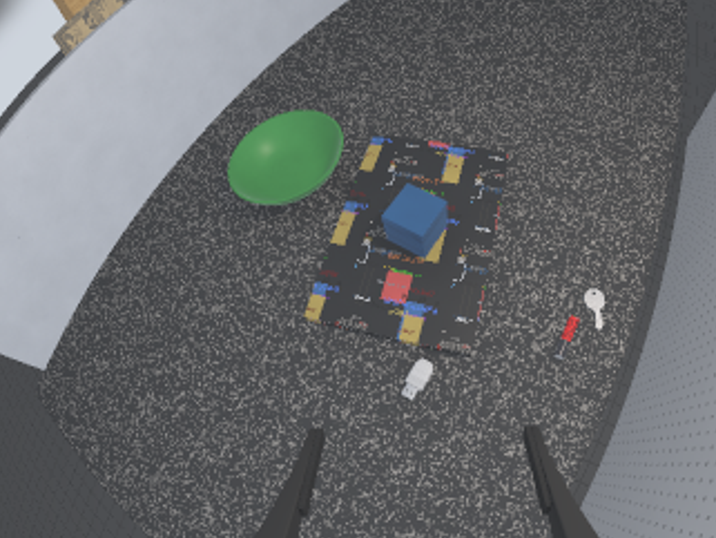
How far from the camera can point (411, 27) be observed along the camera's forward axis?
2.043ft

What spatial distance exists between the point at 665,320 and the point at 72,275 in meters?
1.292

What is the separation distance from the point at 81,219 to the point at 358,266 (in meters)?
0.498

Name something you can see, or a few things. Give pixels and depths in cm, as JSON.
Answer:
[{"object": "key", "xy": [594, 304], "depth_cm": 35.8}, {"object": "USB stick", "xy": [418, 378], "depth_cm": 36.3}, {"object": "cube", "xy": [415, 219], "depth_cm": 37.9}, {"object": "battery", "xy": [565, 338], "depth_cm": 34.5}, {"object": "book", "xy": [400, 277], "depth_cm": 40.7}, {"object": "bowl", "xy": [286, 157], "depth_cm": 52.4}]

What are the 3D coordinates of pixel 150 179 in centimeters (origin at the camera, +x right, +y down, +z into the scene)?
(-38.4, -16.4, 67.2)

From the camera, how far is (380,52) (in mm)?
601

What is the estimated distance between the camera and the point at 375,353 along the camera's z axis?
390 mm

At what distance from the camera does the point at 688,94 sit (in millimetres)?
1236

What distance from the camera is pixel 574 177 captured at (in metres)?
0.431

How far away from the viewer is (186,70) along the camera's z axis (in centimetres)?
62.6

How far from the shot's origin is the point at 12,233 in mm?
463

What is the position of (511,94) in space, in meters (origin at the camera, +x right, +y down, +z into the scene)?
(0.208, -0.250, 0.508)

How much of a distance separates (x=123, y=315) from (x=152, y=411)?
140 mm

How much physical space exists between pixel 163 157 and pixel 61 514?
1340mm

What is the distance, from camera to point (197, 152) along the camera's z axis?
22.78 inches
